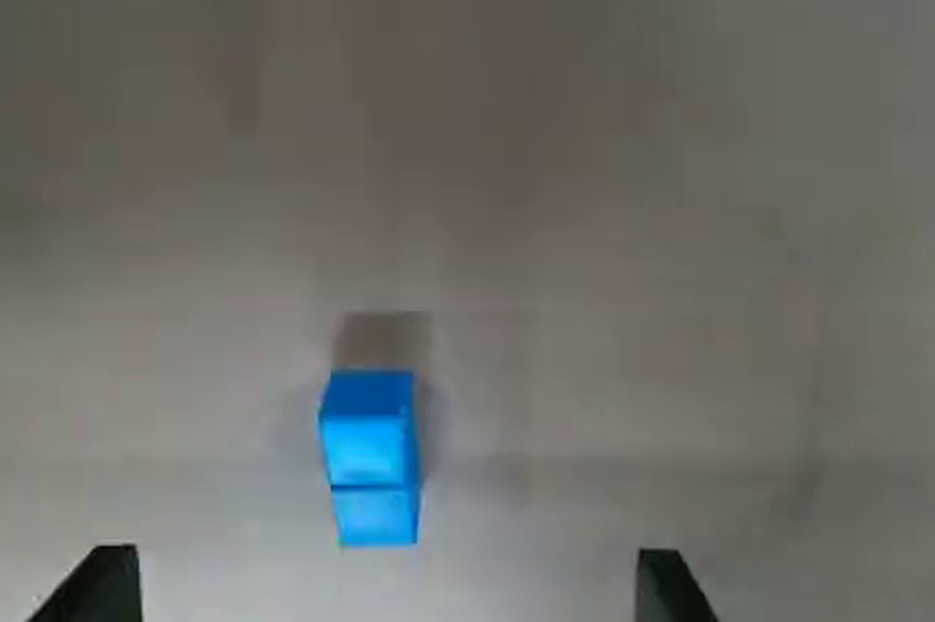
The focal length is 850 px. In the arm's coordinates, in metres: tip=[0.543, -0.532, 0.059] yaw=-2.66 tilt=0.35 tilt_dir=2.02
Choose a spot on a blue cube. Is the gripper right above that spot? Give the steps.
Blue cube: pixel (372, 455)
Going straight down, the gripper lands at: (405, 446)
Gap right in the picture ≈ -0.007 m
Gap up in the picture ≈ -0.003 m
Picture right, in the arm's axes = (cos(yaw), sin(yaw)) = (cos(-2.66), sin(-2.66)) = (-0.886, -0.463)
Picture up, in the arm's axes = (-sin(yaw), cos(yaw)) = (0.463, -0.886)
Move = gap right · picture right + gap up · picture up = -0.007 · (-0.886, -0.463) + (-0.003) · (0.463, -0.886) = (0.005, 0.006) m
Goal = tip + move = (0.543, -0.532) + (0.005, 0.006) = (0.548, -0.526) m
Distance to move = √(0.005² + 0.006²) = 0.008 m
Lined up (within 0.02 m)? 0.008 < 0.02, so yes
